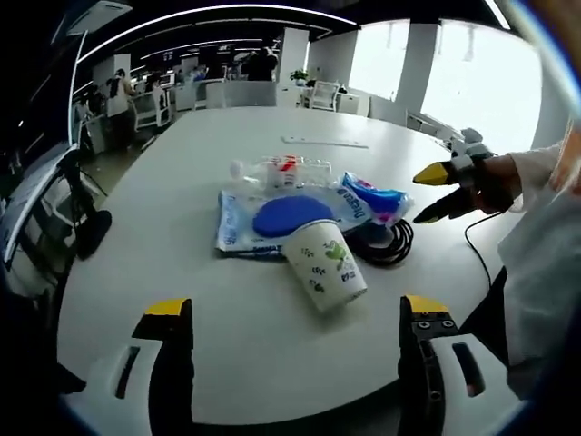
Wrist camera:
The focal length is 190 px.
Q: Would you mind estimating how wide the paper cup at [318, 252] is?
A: 0.055 metres.
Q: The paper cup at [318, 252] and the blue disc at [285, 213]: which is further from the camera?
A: The blue disc.
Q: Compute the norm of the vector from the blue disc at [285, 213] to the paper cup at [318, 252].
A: 0.107 metres.
